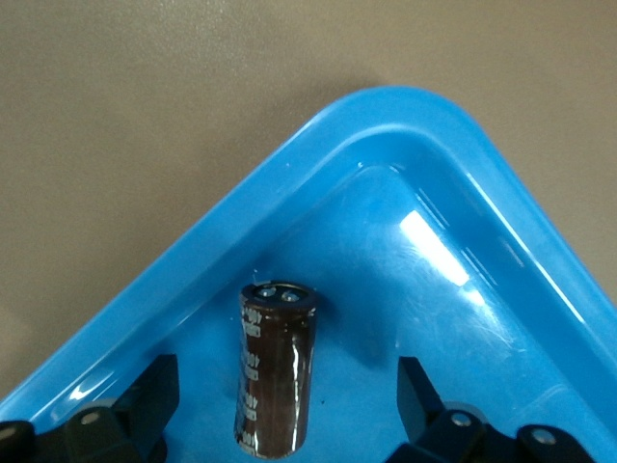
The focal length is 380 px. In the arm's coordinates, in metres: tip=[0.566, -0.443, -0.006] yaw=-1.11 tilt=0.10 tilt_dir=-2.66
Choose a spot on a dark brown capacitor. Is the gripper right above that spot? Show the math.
Dark brown capacitor: at (276, 371)
Going straight down, the gripper lands at: (288, 376)
Error right in the image ≈ -0.002 m
Error up in the image ≈ 0.021 m
Image right, in the arm's axes = (cos(yaw), sin(yaw)) = (cos(-1.11), sin(-1.11)) = (0.445, -0.896)
Image up, in the arm's axes = (-sin(yaw), cos(yaw)) = (0.896, 0.445)
Move = error right × image right + error up × image up = -0.002 × (0.445, -0.896) + 0.021 × (0.896, 0.445) = (0.018, 0.011) m
Goal = tip + move = (0.566, -0.443) + (0.018, 0.011) = (0.584, -0.432) m
Distance to move = √(0.018² + 0.011²) = 0.021 m
Lined up (within 0.02 m)? 0.021 ≥ 0.02, so no
